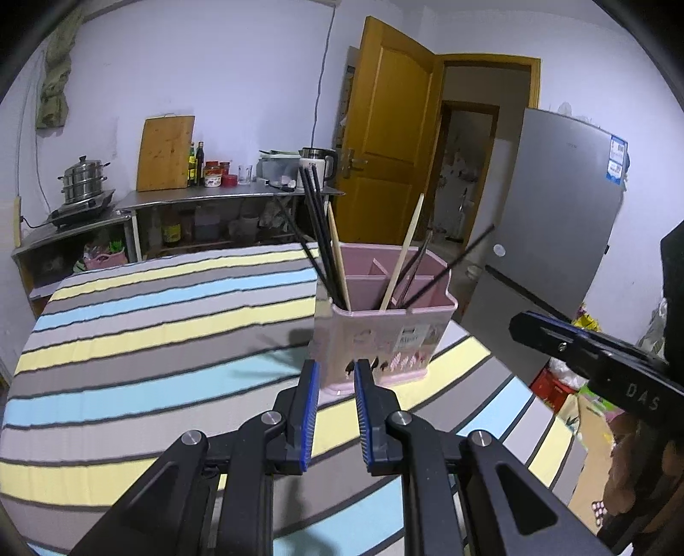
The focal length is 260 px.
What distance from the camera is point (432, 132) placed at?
1618 mm

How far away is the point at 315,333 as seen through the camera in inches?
12.61

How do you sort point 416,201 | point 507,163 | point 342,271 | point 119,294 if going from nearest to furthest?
point 342,271
point 119,294
point 416,201
point 507,163

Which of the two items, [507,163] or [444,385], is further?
[507,163]

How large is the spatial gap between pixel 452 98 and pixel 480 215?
1.558m

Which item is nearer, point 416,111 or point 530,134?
point 530,134

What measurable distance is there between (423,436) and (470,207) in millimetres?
4120

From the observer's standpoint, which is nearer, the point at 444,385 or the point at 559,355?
the point at 559,355

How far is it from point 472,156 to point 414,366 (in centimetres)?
383.1

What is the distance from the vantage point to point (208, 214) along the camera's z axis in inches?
52.36

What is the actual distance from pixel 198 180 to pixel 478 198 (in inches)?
108.51

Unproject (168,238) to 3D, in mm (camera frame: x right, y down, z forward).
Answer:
(-963, -340, 1234)

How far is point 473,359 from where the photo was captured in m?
0.360

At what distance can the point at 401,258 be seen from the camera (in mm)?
251

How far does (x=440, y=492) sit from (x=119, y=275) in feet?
2.027

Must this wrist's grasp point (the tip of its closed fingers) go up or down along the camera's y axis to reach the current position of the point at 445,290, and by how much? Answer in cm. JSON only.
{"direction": "up", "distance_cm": 4.5}

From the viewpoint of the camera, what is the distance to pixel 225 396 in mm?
252

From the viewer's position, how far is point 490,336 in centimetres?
107.0

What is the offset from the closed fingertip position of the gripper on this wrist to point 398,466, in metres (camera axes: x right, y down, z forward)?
(0.017, 0.014, -0.067)

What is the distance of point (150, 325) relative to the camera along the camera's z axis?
1.034 ft

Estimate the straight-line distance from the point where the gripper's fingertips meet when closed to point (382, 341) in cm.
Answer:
14.2

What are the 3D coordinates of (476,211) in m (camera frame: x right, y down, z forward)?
(1.574, -0.997, 2.601)

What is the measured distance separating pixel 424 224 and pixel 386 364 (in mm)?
3359

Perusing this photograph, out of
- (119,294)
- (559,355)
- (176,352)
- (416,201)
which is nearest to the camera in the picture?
(559,355)

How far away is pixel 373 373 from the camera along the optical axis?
0.292m

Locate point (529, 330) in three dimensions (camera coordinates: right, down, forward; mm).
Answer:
(112, 19, 124)

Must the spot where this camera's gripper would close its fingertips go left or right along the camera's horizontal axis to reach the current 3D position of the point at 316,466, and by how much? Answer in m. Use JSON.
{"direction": "left", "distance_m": 0.020}
